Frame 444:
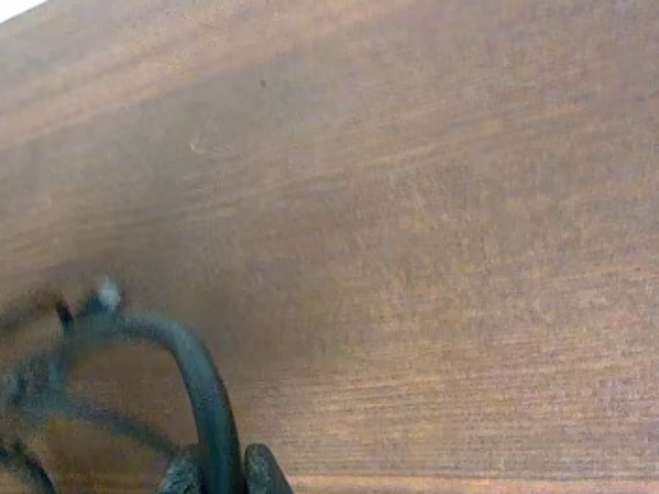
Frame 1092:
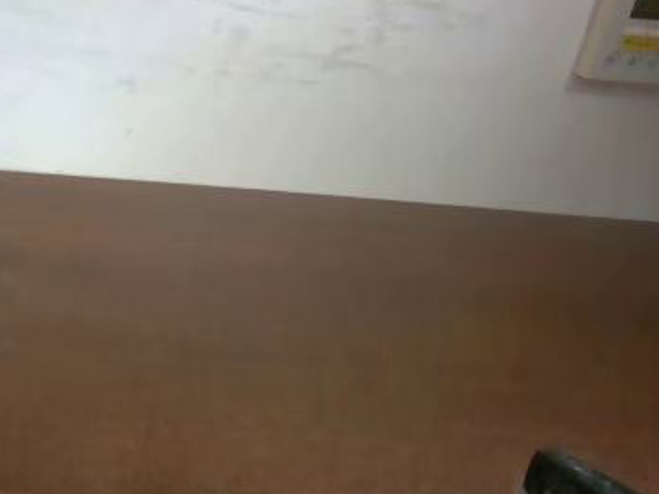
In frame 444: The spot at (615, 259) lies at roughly 10 in from the camera.
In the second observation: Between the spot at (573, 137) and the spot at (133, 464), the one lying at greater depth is the spot at (573, 137).
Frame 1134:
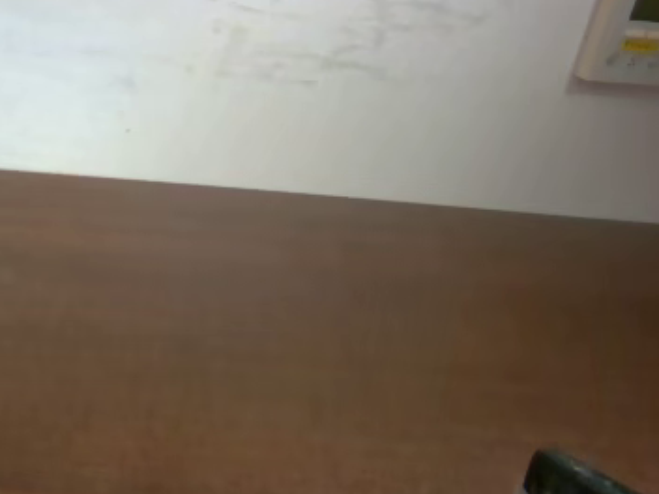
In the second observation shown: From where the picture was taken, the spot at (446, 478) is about 13 in away.
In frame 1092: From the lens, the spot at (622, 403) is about 17 in away.
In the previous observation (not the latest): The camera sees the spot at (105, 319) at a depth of 16 in.
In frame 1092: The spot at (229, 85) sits 23 in from the camera.
